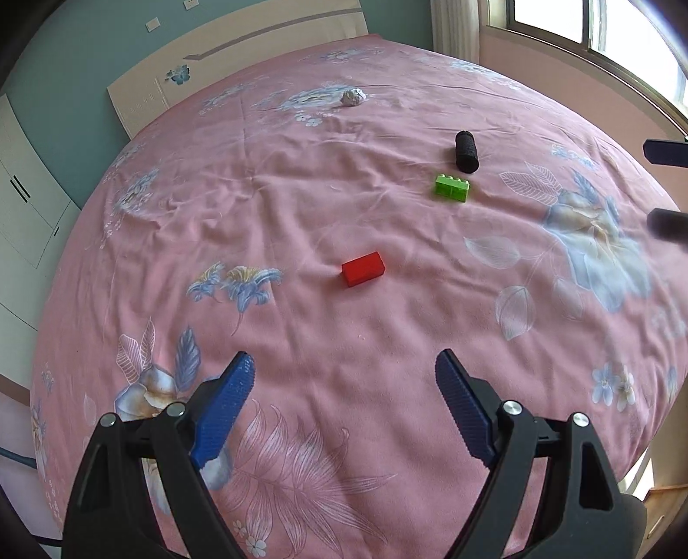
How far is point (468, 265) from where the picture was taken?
0.255 m

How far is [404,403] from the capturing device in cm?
19.8

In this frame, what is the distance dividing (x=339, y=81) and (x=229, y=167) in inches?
19.76

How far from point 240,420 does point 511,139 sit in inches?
22.67

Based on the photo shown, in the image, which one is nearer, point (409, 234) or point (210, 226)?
point (409, 234)

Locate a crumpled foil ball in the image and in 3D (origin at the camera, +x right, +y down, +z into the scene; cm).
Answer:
[353, 97], at (2.0, -40.6, 49.5)

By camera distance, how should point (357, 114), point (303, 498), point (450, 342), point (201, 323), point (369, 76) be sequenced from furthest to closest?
point (369, 76) > point (357, 114) > point (201, 323) > point (450, 342) > point (303, 498)

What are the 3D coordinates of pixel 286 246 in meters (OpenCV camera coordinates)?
(-0.068, -0.040, 0.313)

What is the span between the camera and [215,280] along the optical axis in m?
0.305

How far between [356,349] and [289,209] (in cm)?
21.7

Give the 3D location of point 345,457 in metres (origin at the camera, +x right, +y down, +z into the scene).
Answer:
(0.001, 0.144, 0.181)

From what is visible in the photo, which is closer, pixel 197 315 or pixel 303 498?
pixel 303 498

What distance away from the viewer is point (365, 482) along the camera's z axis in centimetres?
16.5

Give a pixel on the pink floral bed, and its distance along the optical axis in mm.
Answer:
[300,191], 370 mm

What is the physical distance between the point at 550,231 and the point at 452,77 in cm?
64.3

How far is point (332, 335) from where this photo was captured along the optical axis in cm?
24.6

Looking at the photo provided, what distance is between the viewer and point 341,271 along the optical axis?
0.281 m

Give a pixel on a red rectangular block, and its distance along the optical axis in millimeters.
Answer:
(362, 269), 262 millimeters

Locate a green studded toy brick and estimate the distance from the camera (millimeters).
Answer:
[451, 188], 304 millimeters

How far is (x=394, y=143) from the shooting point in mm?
391

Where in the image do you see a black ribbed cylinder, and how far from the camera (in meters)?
(467, 151), 0.314 meters

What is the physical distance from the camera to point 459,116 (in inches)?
16.85
